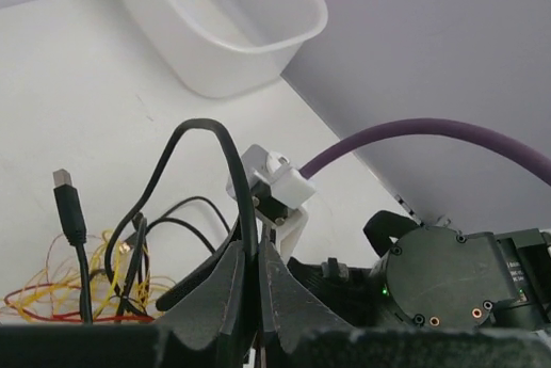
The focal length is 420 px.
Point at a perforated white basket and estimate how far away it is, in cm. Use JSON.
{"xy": [227, 9], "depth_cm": 87.7}
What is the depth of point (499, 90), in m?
0.632
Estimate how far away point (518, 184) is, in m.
0.681
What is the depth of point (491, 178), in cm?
70.8
